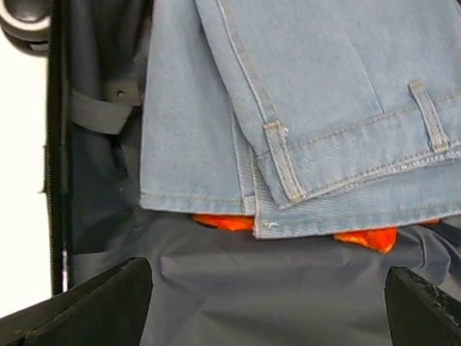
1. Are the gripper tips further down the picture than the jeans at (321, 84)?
yes
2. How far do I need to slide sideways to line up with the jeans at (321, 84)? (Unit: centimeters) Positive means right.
3.1
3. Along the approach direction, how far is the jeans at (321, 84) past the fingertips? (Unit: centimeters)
21.7
